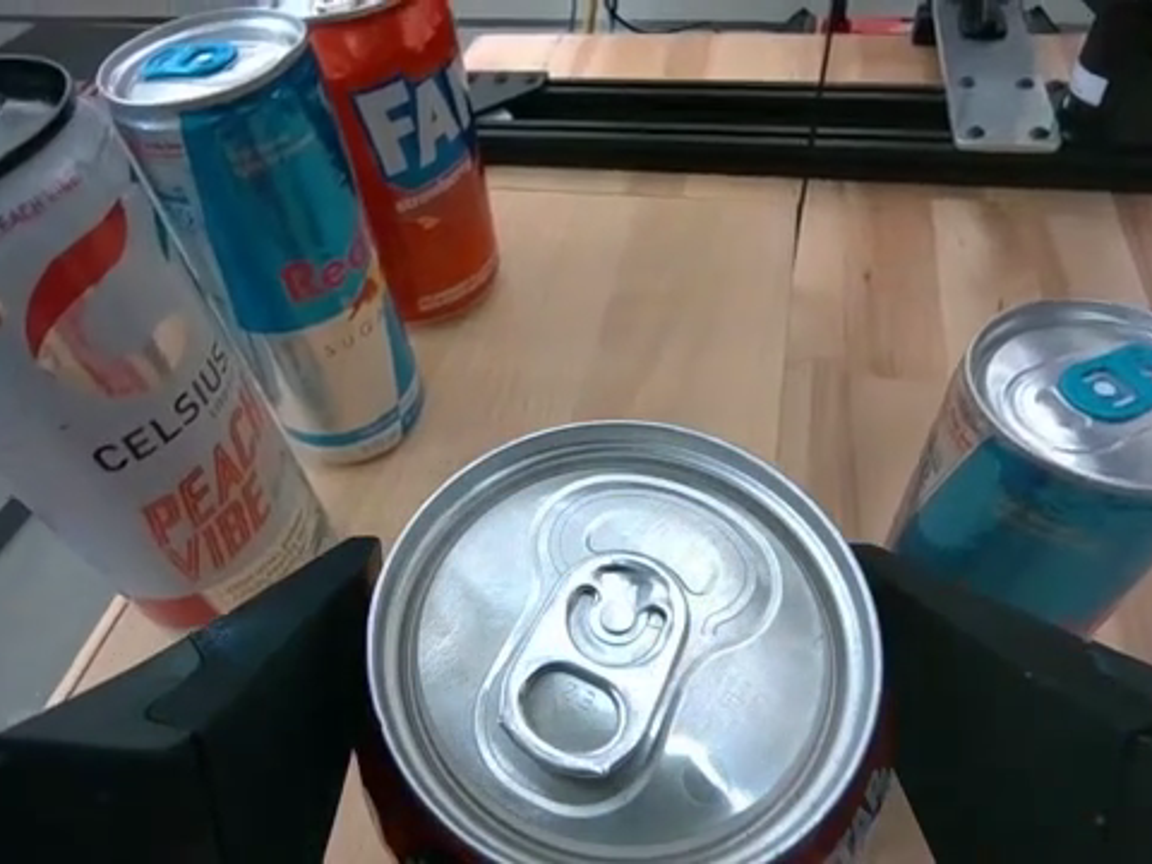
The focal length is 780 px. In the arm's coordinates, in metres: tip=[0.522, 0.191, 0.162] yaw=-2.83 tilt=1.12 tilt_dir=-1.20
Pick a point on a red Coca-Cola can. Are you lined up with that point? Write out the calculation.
Red Coca-Cola can: at (627, 639)
Spot straight below the gripper: (614, 574)
Gap right in the picture ≈ 0.001 m
Gap up in the picture ≈ -0.020 m
Picture right, in the arm's axes = (cos(yaw), sin(yaw)) = (cos(-2.83), sin(-2.83)) = (-0.952, -0.307)
Picture up, in the arm's axes = (-sin(yaw), cos(yaw)) = (0.307, -0.952)
Move = gap right × picture right + gap up × picture up = 0.001 × (-0.952, -0.307) + (-0.020) × (0.307, -0.952) = (-0.007, 0.019) m
New position = tip + move = (0.522, 0.191) + (-0.007, 0.019) = (0.515, 0.210) m
Length of the move = √((-0.007)² + 0.019²) = 0.02025 m
Lined up (within 0.02 m)? 0.02025 ≥ 0.02, so no
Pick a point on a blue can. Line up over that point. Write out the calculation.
Blue can: at (1098, 433)
Spot straight below the gripper: (614, 574)
Gap right in the picture ≈ 0.093 m
Gap up in the picture ≈ 0.041 m
Picture right, in the arm's axes = (cos(yaw), sin(yaw)) = (cos(-2.83), sin(-2.83)) = (-0.952, -0.307)
Picture up, in the arm's axes = (-sin(yaw), cos(yaw)) = (0.307, -0.952)
Move = gap right × picture right + gap up × picture up = 0.093 × (-0.952, -0.307) + 0.041 × (0.307, -0.952) = (-0.076, -0.068) m
New position = tip + move = (0.522, 0.191) + (-0.076, -0.068) = (0.446, 0.123) m
Length of the move = √((-0.076)² + (-0.068)²) = 0.102 m
Lined up to begin with (within 0.02 m)? 0.102 ≥ 0.02, so no
